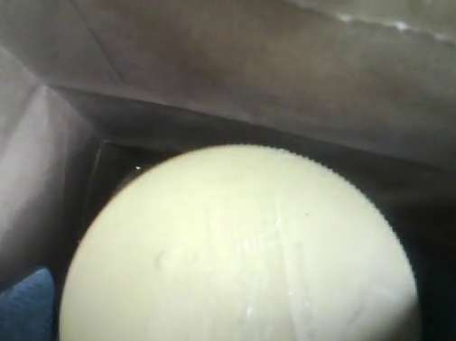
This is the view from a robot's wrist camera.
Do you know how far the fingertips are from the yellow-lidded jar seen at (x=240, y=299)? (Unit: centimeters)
I'd put it at 5.5cm.
